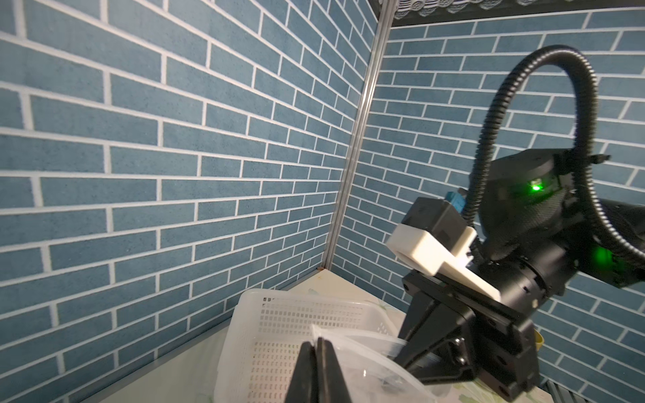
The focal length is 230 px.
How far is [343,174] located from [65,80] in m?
0.708

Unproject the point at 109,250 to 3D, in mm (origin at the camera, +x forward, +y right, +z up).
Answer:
(329, -301, -47)

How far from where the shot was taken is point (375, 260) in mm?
845

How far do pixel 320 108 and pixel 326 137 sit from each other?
8.7 cm

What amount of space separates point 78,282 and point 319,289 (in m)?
0.586

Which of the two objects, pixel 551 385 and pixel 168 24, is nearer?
pixel 168 24

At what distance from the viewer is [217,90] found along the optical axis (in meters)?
0.382

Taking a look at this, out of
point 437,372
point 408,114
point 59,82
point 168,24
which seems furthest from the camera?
point 408,114

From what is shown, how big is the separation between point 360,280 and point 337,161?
0.441m

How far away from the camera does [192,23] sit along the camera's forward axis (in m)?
0.325

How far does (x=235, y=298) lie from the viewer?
582mm

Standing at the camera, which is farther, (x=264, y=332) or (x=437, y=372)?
(x=264, y=332)

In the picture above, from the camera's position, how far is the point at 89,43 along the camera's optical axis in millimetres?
255

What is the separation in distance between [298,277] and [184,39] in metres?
0.682

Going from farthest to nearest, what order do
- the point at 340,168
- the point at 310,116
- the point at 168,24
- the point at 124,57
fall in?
1. the point at 340,168
2. the point at 310,116
3. the point at 168,24
4. the point at 124,57

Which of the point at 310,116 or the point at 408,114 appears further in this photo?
the point at 408,114

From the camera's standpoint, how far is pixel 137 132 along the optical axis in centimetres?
31.4

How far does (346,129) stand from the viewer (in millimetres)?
770

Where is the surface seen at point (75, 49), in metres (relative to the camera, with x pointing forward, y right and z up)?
(0.248, -0.263, 0.172)

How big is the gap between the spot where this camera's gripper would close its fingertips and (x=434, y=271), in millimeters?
92

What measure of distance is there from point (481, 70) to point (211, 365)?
92.8cm

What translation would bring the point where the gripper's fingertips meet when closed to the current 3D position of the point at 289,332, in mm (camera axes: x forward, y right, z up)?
(435, -61, -205)

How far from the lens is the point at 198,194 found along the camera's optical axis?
0.414 meters

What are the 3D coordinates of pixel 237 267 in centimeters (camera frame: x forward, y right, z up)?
(55.3, -19.2, -11.8)

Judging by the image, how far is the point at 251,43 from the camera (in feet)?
1.325

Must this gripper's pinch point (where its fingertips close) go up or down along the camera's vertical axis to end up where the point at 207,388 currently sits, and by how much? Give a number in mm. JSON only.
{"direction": "down", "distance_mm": 243}

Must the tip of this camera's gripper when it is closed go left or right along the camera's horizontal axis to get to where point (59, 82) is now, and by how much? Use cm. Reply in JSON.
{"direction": "left", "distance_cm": 27.9}
